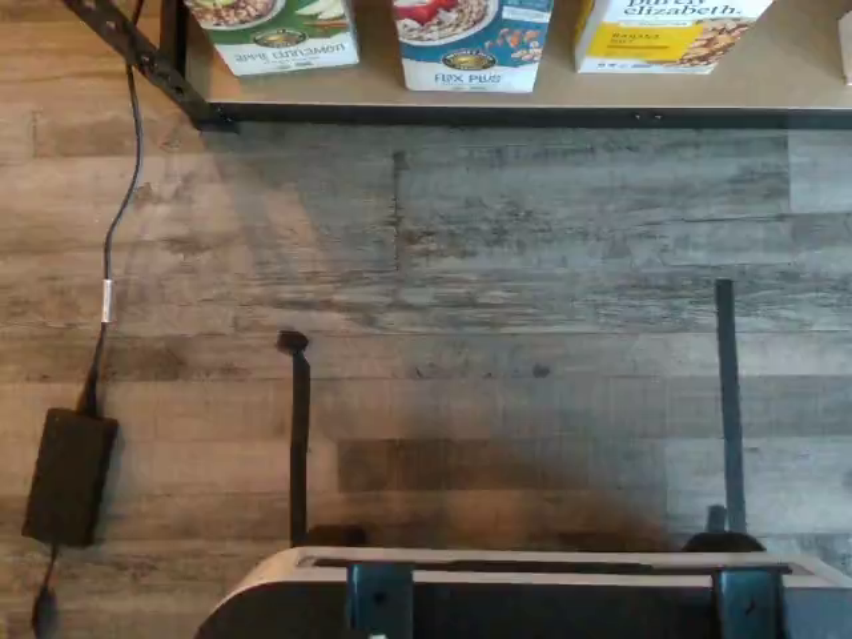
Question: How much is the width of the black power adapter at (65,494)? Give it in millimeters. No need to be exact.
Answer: 76

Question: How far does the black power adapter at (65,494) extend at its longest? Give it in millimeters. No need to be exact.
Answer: 141

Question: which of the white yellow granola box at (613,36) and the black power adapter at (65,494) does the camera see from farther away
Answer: black power adapter

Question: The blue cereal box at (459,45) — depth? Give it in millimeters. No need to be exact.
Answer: 689

